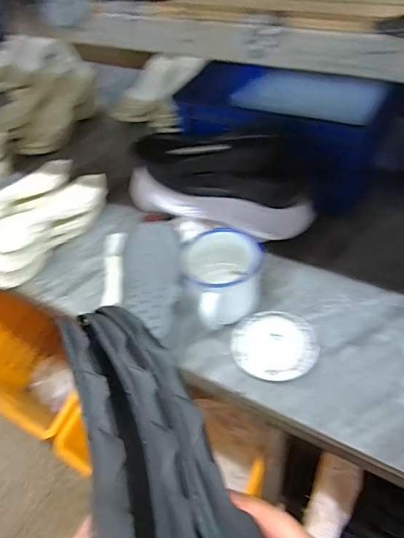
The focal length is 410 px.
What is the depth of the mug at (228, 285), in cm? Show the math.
Edges: (220, 227), (220, 329)
True size ≈ 14.1 cm
Size in the image = 329 − 227 = 102 px
Distance from the camera = focal length × true size ÷ size in the image = 410 × 14.1 ÷ 102 = 56.7 cm
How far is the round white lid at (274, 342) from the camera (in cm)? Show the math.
Edges: (229, 347), (319, 347)
True size ≈ 11.9 cm
Size in the image = 319 − 229 = 90 px
Distance from the camera = focal length × true size ÷ size in the image = 410 × 11.9 ÷ 90 = 54.2 cm
